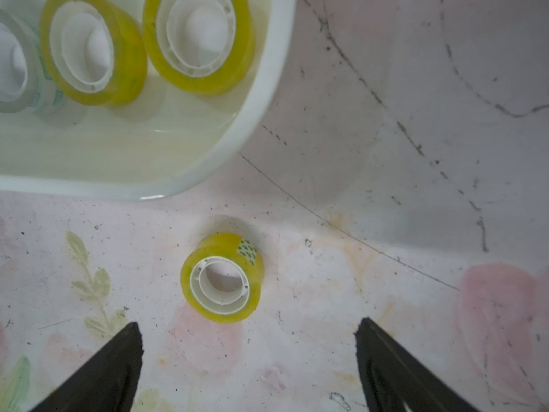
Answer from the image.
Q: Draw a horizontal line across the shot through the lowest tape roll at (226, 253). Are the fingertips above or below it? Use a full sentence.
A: In the shot, the fingertips are below the lowest tape roll at (226, 253).
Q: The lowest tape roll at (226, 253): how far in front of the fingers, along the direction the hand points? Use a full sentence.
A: The forward offset of the lowest tape roll at (226, 253) from the gripper's fingertips along the tool axis is 4.0 cm.
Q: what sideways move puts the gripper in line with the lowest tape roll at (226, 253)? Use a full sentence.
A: With respect to the gripper tips, the lateral displacement of the lowest tape roll at (226, 253) is 1.2 cm to the left.
